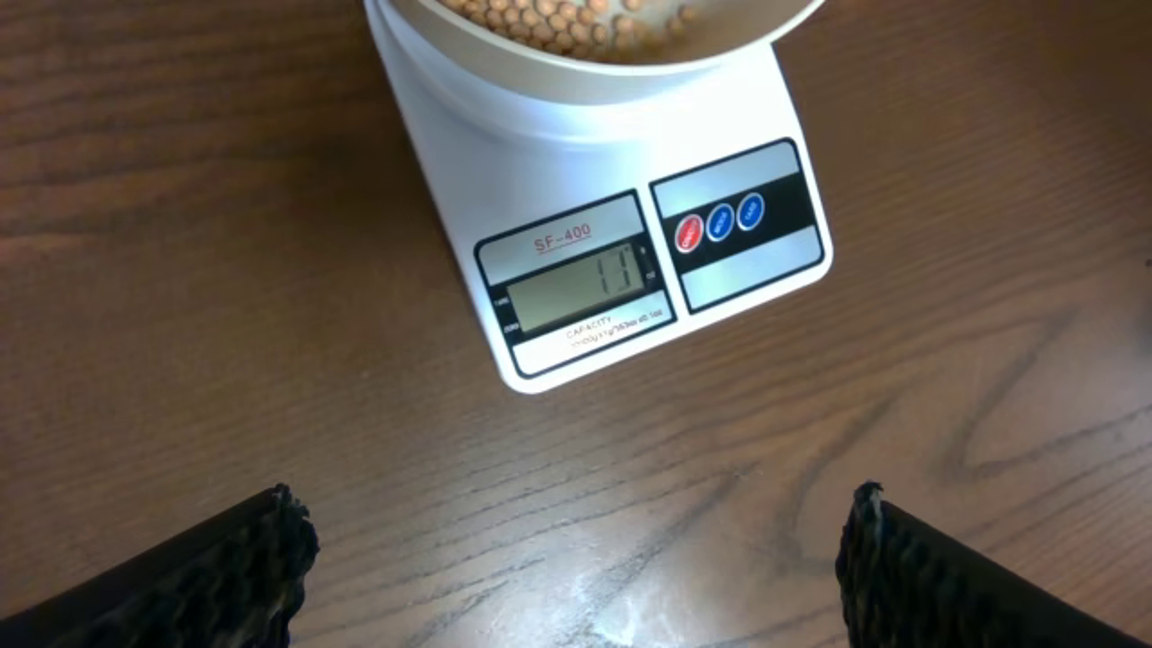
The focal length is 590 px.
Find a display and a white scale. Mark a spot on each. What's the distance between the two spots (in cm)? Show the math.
Display: at (598, 279), depth ≈ 22.7 cm
White scale: at (634, 213), depth ≈ 22.9 cm
Difference across the image ≈ 3.0 cm
Depth difference = 22.9 - 22.7 = 0.2 cm
Total distance = sqrt(difference across the image^2 + depth difference^2) = sqrt(3.0^2 + 0.2^2) = 3.0 cm
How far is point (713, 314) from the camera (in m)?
0.240
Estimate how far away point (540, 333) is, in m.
0.223
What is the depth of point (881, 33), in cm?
27.9
